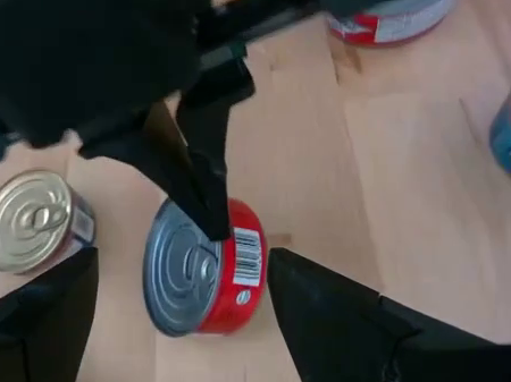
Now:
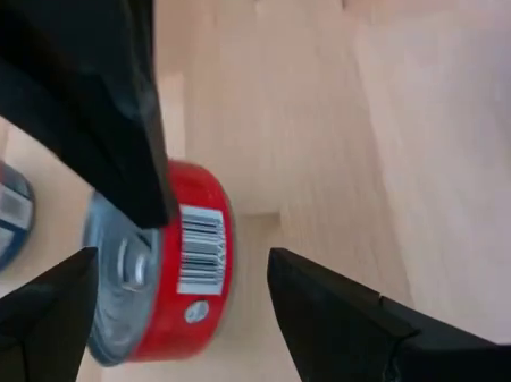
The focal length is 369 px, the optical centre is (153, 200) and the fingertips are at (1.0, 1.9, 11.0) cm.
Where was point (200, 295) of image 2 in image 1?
[246, 286]
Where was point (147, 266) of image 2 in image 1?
[209, 266]
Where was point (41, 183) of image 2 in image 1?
[98, 205]
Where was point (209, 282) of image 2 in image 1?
[251, 277]
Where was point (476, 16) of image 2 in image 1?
[433, 99]
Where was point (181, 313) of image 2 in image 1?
[234, 298]
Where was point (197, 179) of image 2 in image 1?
[241, 210]
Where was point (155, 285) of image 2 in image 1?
[217, 278]
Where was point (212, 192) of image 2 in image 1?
[251, 219]
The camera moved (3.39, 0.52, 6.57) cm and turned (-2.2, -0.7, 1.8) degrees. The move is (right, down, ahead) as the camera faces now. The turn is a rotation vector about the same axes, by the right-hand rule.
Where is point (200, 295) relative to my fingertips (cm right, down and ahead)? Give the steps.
Same point in image 1: (246, 286)
Lens distortion: small
Without the rotation = (246, 286) rotated by (2.2, 0.7, -1.8) degrees = (252, 268)
Parallax in x = 252 − 200 = 52 px
Pixels from centre = 252 − 153 = 99 px
Depth = (focal length × move right − pixels from centre × move ahead) ÷ parallax = (369 × 3.39 − 99 × 6.57) ÷ 52 = (1250.91 − 650.43) ÷ 52 = 600.48 ÷ 52 = 11.5 cm
Right of the camera = (x − centre x) × depth ÷ focal length = (200 − 153) × 11.5 ÷ 369 = 1.5 cm
Down from the camera = (y − centre y) × depth ÷ focal length = (295 − 200) × 11.5 ÷ 369 = 3.0 cm
From the fingertips = (right, down, depth) − fingertips = (1.5, 3.0, 11.5) − (1.0, 1.9, 11.0) = (0.5, 1.1, 0.5) cm
Would the fingertips close on that exact spot? maybe
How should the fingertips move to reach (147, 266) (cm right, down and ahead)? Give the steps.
Same point in image 1: (209, 266)
Lens distortion: small
Without the rotation = (209, 266) rotated by (2.2, 0.7, -1.8) degrees = (215, 250)
Parallax in x = 215 − 147 = 68 px
Pixels from centre = 215 − 153 = 62 px
Depth = (focal length × move right − pixels from centre × move ahead) ÷ parallax = (369 × 3.39 − 62 × 6.57) ÷ 68 = (1250.91 − 407.34) ÷ 68 = 843.57 ÷ 68 = 12.4 cm
Right of the camera = (x − centre x) × depth ÷ focal length = (147 − 153) × 12.4 ÷ 369 = -0.2 cm
Down from the camera = (y − centre y) × depth ÷ focal length = (266 − 200) × 12.4 ÷ 369 = 2.2 cm
From the fingertips = (right, down, depth) − fingertips = (-0.2, 2.2, 12.4) − (1.0, 1.9, 11.0) = (-1.2, 0.3, 1.4) cm
Would the fingertips close on that exact spot? maybe
